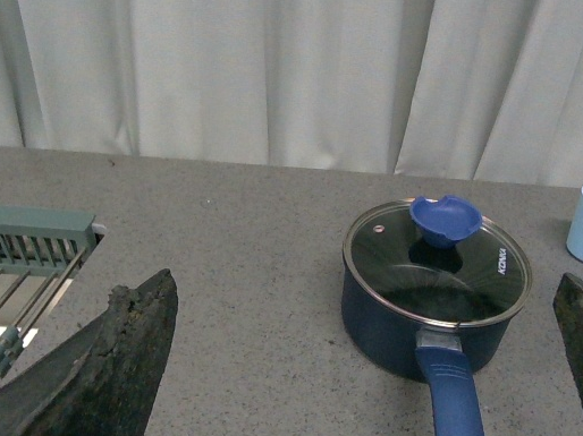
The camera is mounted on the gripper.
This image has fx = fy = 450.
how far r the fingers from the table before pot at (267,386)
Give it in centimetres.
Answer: 31.6 centimetres
